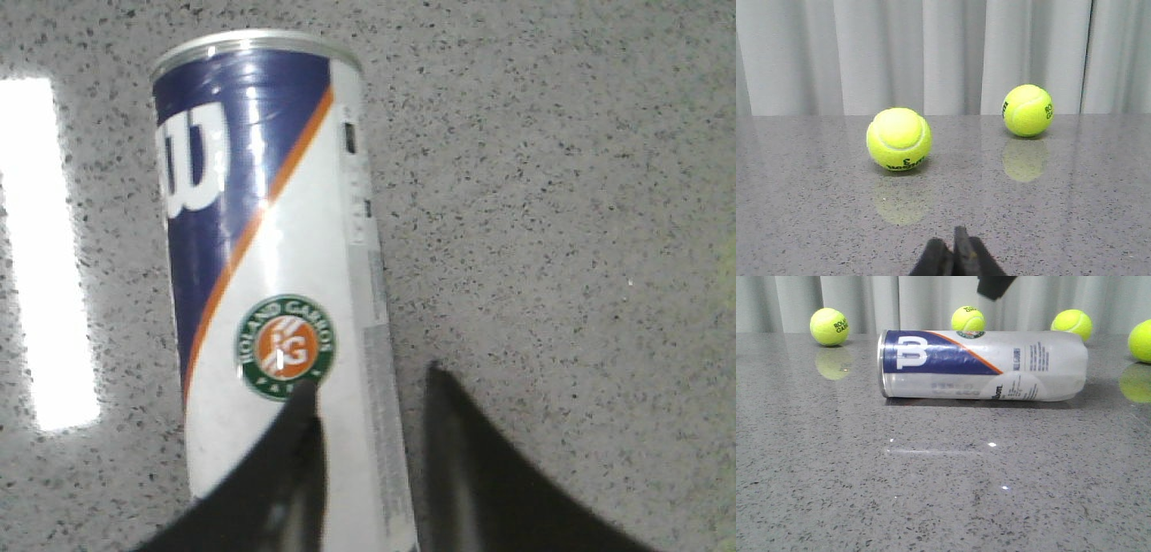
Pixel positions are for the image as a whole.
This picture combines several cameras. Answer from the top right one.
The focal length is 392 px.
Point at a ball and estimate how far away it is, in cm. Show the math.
Location: (898, 138)
Edges: (866, 139), (931, 139)
Apparent size = 931 - 866 = 65 px
Physical size ~ 7.0 cm
Depth = focal length * physical size / apparent size = 392 * 7.0 / 65 = 42.2 cm
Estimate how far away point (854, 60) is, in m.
0.630
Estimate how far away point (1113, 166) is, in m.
0.431
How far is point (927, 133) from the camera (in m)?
0.421
